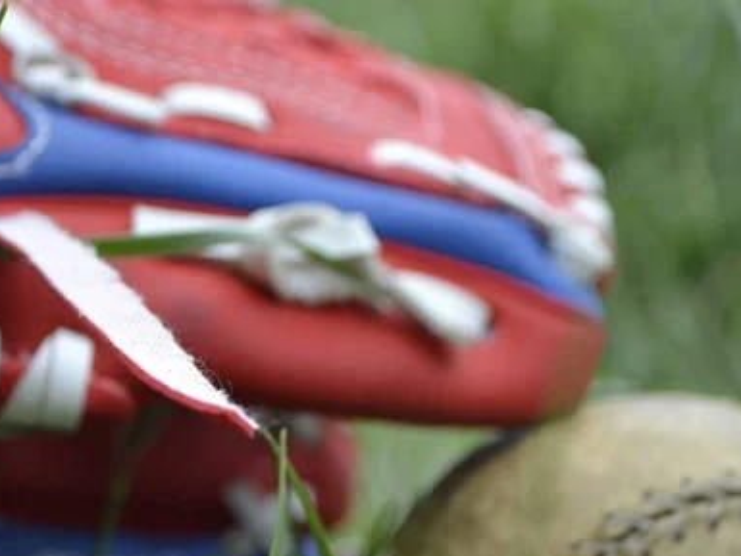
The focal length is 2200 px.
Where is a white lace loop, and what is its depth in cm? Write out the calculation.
Pixel: (316, 281)
Edges: (135, 208), (489, 316)
Apparent size = √((489 − 135)² + (316 − 208)²) = 370 px
Real size ≈ 5.3 cm
Distance from the camera = focal length × real size / apparent size = 2200 × 5.3 / 370 = 31.5 cm
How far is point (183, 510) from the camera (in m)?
0.357
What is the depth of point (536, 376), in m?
0.333
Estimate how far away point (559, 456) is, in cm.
32.1
